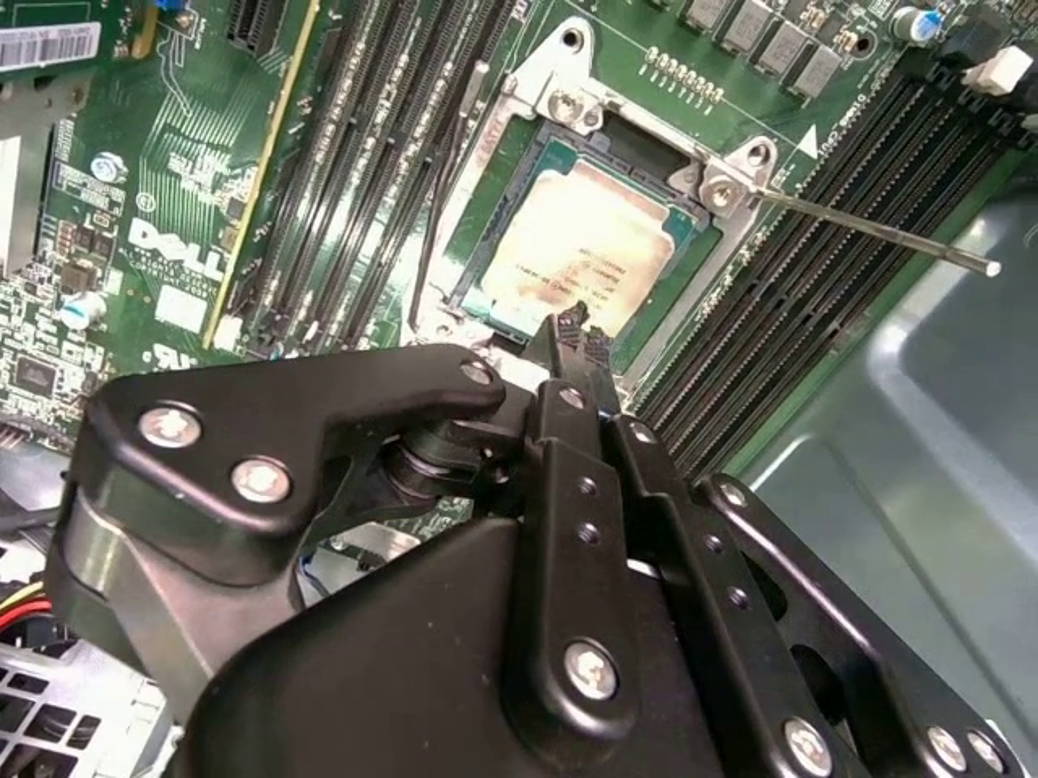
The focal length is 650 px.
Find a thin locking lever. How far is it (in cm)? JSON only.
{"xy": [876, 230], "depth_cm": 12.5}
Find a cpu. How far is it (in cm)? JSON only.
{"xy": [592, 245], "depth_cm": 17.0}
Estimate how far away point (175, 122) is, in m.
0.162
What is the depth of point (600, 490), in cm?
9.6
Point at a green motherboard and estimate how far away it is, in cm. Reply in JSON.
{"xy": [180, 227], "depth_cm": 17.6}
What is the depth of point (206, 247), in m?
0.180
